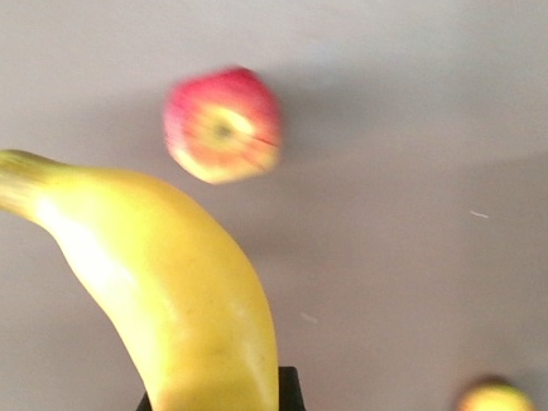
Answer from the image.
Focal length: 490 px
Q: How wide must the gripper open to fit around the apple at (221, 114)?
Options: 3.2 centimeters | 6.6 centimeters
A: 6.6 centimeters
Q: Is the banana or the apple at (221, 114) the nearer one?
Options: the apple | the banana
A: the banana
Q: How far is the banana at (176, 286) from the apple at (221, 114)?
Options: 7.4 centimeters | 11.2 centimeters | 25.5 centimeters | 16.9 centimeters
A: 16.9 centimeters
